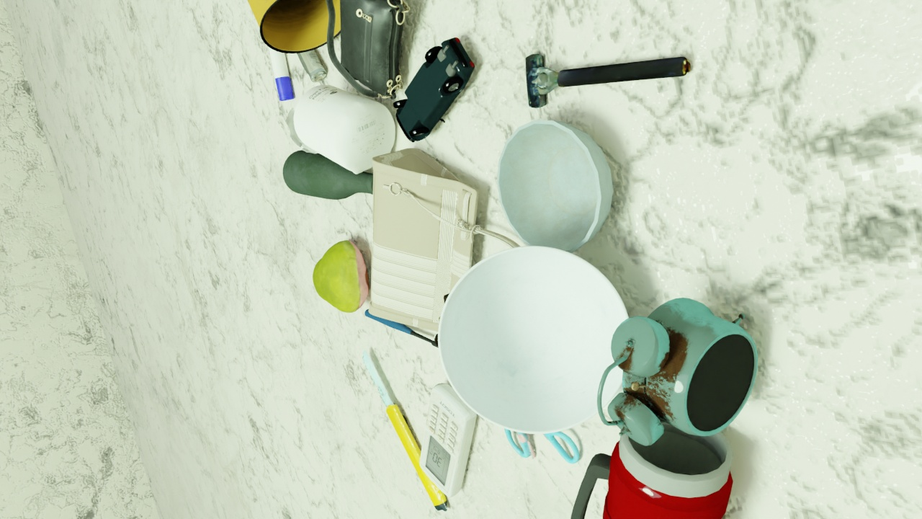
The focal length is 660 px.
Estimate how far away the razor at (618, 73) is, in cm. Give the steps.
Edges: (525, 70), (690, 70)
True size across the view ≈ 12.1 cm
Apparent size = 690 - 525 = 165 px
Distance = focal length * true size / apparent size = 660 * 12.1 / 165 = 48.4 cm
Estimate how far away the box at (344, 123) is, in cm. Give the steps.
Edges: (294, 100), (393, 148)
True size across the view ≈ 12.1 cm
Apparent size = sqrt((393 - 294)^2 + (148 - 100)^2) = 110 px
Distance = focal length * true size / apparent size = 660 * 12.1 / 110 = 72.6 cm
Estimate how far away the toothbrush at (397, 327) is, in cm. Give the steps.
Edges: (364, 315), (437, 341)
True size across the view ≈ 9.1 cm
Apparent size = sqrt((437 - 364)^2 + (341 - 315)^2) = 77 px
Distance = focal length * true size / apparent size = 660 * 9.1 / 77 = 78.0 cm
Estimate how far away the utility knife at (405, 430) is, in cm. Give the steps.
Edges: (364, 352), (444, 510)
True size across the view ≈ 22.5 cm
Apparent size = sqrt((444 - 364)^2 + (510 - 352)^2) = 177 px
Distance = focal length * true size / apparent size = 660 * 22.5 / 177 = 83.9 cm
